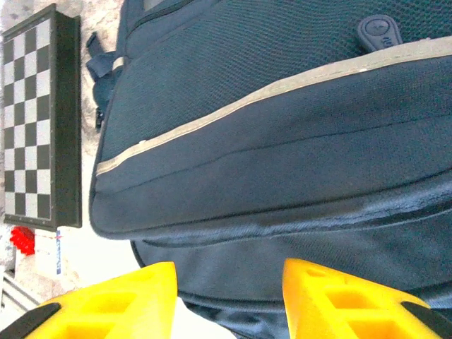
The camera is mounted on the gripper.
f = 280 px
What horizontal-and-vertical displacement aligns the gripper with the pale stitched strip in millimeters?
right 70; up 69

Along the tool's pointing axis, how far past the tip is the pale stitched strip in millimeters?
36

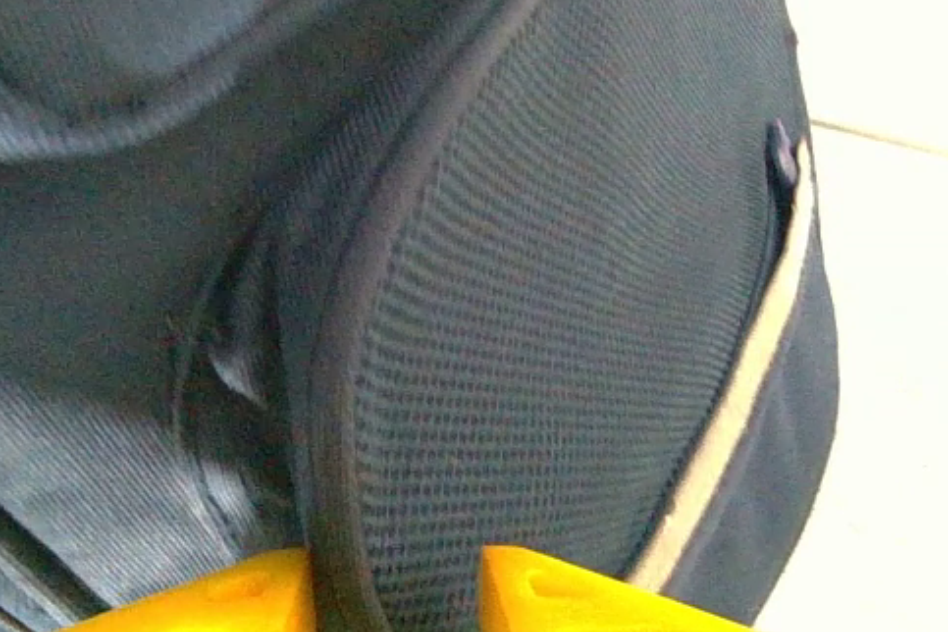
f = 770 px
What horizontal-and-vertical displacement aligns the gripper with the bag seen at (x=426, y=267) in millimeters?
right 4; up 31

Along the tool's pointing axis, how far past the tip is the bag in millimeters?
25

